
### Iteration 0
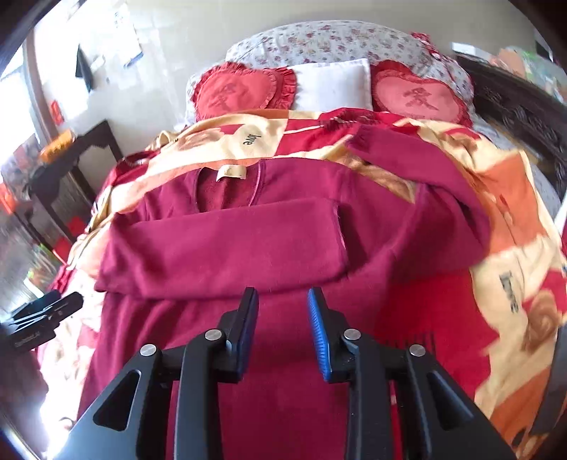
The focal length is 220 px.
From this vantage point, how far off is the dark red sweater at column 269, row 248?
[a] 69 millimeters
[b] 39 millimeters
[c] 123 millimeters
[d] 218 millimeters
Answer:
d
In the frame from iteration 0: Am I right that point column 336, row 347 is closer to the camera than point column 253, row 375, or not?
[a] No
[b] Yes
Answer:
b
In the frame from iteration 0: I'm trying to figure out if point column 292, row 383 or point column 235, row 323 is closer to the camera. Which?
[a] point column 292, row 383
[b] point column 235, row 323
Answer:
b

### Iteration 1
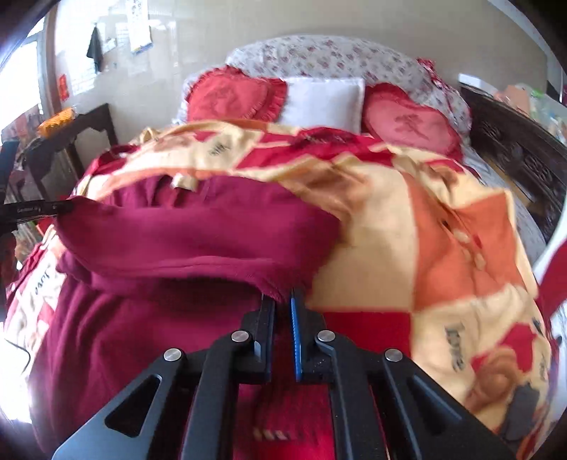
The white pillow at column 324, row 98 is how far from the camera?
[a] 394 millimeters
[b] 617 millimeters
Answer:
b
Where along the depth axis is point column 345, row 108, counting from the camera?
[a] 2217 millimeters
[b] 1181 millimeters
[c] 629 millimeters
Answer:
c
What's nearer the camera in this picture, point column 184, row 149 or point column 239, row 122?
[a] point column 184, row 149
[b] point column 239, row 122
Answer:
a

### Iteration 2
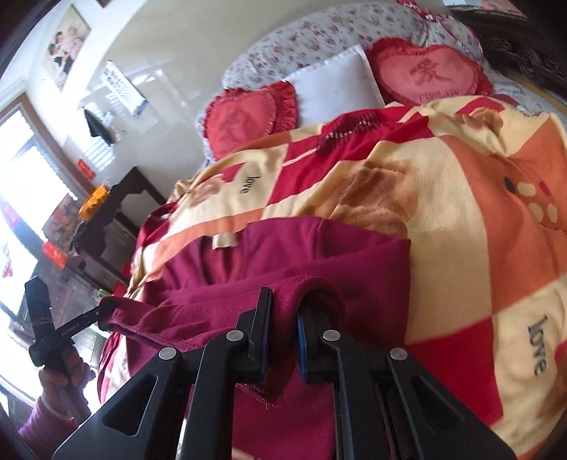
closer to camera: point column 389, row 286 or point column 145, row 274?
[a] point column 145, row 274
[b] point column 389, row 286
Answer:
b
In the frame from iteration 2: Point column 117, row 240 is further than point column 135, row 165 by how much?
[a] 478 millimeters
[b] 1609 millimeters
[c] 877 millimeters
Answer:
a
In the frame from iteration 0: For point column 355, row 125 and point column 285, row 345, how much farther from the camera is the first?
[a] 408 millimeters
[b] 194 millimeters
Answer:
b
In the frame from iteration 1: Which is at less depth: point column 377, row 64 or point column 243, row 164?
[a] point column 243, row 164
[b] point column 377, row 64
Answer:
a
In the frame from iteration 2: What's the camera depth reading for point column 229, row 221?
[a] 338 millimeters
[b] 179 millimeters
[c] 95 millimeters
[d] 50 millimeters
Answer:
a
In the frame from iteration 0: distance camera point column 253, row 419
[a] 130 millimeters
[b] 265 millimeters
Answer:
a
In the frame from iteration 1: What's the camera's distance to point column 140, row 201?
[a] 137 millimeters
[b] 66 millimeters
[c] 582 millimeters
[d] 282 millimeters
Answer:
d
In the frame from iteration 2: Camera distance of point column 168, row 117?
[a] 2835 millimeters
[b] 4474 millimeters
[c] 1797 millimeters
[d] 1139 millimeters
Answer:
d
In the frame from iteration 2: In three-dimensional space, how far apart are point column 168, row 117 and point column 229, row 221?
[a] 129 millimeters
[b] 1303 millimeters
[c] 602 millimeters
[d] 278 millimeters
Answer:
b
